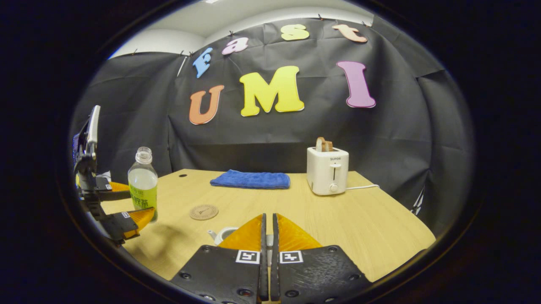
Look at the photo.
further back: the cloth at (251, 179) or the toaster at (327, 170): the cloth
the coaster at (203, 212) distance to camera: 33.2 centimeters
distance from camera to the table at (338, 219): 27.3 centimeters
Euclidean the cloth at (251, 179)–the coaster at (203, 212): 27.8 centimeters
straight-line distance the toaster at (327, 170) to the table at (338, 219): 18.1 centimeters
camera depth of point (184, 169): 87.3 centimeters
